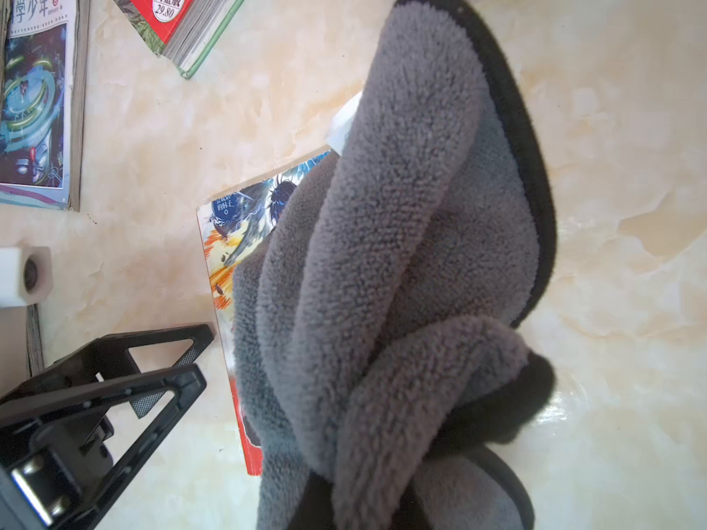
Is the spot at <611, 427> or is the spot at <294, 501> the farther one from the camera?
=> the spot at <611, 427>
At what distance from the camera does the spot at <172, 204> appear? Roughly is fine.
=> 11 inches
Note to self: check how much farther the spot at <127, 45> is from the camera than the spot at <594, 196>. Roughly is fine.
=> 4 inches
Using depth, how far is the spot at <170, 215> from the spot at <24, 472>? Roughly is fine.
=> 8 inches
